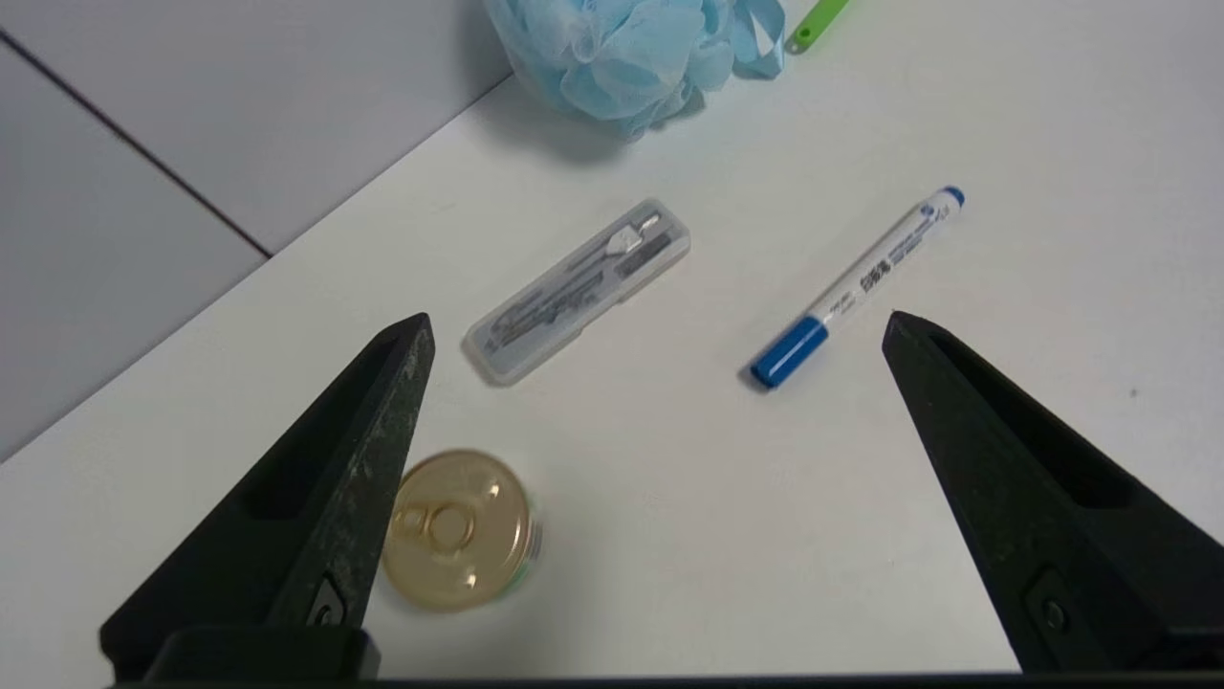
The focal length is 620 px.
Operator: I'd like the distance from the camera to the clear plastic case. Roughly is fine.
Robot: 32 centimetres.
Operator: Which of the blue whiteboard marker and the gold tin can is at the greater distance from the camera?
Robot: The blue whiteboard marker.
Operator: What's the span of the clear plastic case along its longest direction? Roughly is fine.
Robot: 13 centimetres.
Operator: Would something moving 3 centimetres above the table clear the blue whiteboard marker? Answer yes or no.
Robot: Yes.
